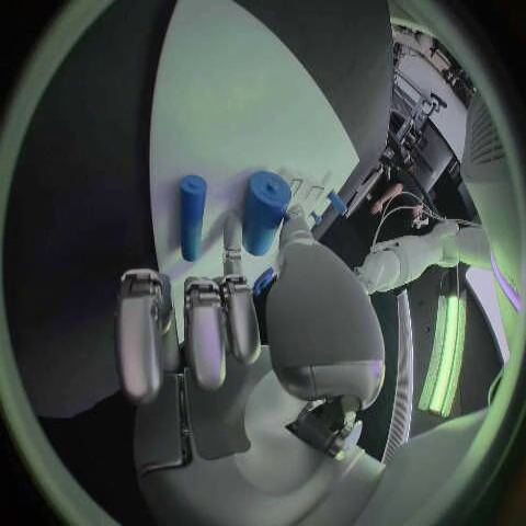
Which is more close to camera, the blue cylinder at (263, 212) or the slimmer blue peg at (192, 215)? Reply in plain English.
Weighing the blue cylinder at (263, 212) against the slimmer blue peg at (192, 215) for camera distance, the nearer is the slimmer blue peg.

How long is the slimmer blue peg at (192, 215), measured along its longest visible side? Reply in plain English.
The estimated length of the slimmer blue peg at (192, 215) is 1.9 in.

